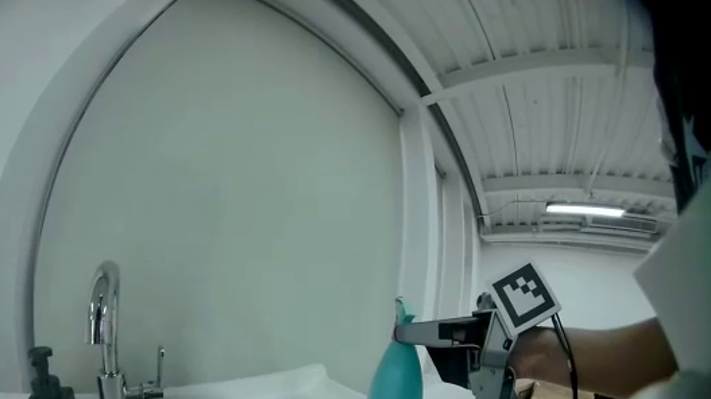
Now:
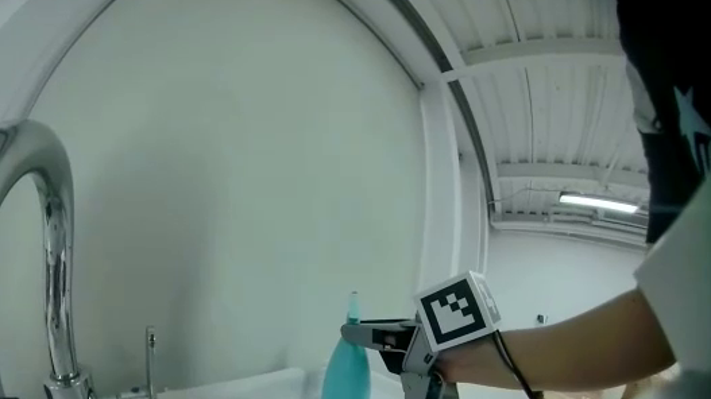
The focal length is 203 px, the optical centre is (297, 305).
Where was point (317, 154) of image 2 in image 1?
[289, 196]
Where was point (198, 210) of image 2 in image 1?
[192, 255]
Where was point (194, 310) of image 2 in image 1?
[190, 329]
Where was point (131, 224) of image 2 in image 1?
[142, 267]
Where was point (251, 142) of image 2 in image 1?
[232, 195]
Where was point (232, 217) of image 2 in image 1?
[218, 258]
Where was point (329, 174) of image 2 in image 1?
[301, 213]
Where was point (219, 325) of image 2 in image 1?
[209, 340]
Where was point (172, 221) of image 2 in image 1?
[172, 264]
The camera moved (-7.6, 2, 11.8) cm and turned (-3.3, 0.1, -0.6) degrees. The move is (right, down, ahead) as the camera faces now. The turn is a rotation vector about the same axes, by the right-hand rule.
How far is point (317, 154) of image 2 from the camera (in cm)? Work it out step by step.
Match in image 1: (289, 196)
Lens distortion: too large to triangulate
Estimated depth ≈ 47.0 cm
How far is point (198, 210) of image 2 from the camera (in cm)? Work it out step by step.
Match in image 1: (192, 255)
Lens distortion: too large to triangulate
Estimated depth ≈ 32.9 cm
